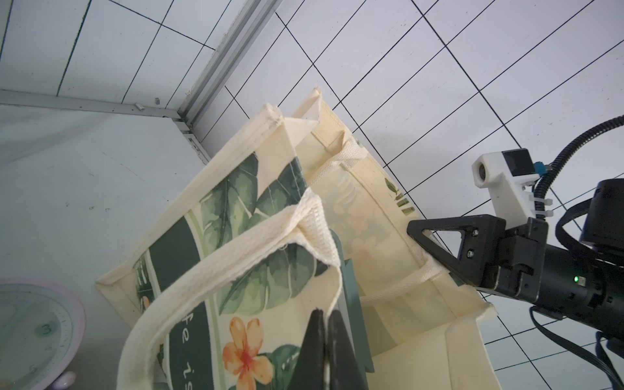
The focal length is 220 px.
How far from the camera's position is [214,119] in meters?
0.484

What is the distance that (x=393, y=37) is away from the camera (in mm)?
346

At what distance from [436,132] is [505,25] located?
0.150 metres

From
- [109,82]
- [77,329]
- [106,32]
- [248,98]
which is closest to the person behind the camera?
[77,329]

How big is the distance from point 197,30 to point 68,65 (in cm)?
17.6

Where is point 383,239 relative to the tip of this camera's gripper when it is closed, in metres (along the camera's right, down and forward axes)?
(0.072, -0.003, 0.164)

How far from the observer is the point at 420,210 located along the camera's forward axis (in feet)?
1.296

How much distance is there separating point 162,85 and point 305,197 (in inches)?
18.11

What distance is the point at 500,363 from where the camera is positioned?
0.415 metres

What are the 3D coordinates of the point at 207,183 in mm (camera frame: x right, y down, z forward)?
(-72, -7, 137)

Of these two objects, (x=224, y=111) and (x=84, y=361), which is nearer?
(x=84, y=361)

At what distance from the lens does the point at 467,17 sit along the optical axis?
12.31 inches

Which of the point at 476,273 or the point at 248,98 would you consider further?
the point at 248,98

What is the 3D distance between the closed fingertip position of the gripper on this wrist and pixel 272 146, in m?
0.083

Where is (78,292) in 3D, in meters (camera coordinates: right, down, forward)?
(-0.217, 0.080, 0.194)

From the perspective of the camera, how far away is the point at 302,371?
6.3 cm

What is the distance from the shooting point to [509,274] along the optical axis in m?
0.180

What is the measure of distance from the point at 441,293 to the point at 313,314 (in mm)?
203

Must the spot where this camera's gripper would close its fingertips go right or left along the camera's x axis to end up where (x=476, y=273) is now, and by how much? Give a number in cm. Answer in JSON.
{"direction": "right", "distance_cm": 14.2}

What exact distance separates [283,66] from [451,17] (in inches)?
10.93

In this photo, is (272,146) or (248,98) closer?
(272,146)

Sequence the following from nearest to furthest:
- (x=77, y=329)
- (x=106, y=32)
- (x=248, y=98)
1. (x=77, y=329)
2. (x=106, y=32)
3. (x=248, y=98)

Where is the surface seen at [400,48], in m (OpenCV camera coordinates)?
(0.122, -0.219, 0.347)

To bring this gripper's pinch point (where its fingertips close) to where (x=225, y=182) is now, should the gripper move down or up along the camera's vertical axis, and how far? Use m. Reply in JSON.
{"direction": "up", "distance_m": 0.058}

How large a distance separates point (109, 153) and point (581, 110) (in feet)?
2.084

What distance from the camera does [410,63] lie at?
34.7 centimetres

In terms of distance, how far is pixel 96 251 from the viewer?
0.221 meters
